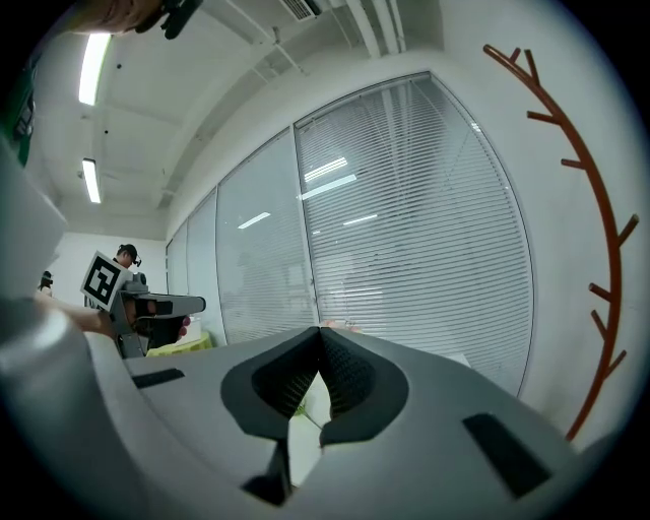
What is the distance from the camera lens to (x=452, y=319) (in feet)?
1.716

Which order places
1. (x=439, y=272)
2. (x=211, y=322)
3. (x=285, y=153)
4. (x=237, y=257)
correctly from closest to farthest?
(x=439, y=272), (x=285, y=153), (x=237, y=257), (x=211, y=322)

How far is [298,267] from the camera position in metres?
0.900

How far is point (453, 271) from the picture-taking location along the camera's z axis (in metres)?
0.543

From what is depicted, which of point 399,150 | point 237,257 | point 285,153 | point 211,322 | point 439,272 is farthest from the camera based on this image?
point 211,322

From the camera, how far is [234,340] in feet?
3.996

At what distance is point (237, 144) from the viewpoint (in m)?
1.371

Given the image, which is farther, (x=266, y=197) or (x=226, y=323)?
(x=226, y=323)

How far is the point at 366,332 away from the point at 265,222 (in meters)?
0.949

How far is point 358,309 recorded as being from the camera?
0.730 m

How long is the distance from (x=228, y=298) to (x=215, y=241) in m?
0.615

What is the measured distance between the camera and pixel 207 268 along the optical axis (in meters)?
1.499

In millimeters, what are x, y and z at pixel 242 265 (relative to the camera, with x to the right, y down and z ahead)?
(-655, 81, 1165)

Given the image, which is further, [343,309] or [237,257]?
[237,257]

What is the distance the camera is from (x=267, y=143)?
3.689ft

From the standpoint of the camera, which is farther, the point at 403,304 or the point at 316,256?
the point at 316,256

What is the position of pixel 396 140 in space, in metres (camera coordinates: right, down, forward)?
(0.401, -0.625, 0.670)

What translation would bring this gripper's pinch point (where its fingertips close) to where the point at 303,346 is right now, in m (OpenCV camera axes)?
(-0.005, 0.002, -0.022)

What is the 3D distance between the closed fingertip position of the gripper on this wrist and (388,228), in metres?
0.685

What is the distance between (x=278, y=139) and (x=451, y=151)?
4.004 feet

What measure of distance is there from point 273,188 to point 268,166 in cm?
24.8

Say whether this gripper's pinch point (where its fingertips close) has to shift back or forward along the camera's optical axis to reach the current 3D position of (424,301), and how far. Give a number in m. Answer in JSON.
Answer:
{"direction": "forward", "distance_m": 0.485}

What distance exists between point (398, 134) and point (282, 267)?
104.4 cm

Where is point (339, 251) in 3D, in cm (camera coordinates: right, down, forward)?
(8.8, -2.3, 79.2)

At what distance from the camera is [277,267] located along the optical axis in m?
0.976

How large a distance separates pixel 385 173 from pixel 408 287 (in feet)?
1.889

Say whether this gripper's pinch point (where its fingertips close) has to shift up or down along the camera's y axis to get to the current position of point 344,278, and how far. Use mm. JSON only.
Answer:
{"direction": "down", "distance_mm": 65}
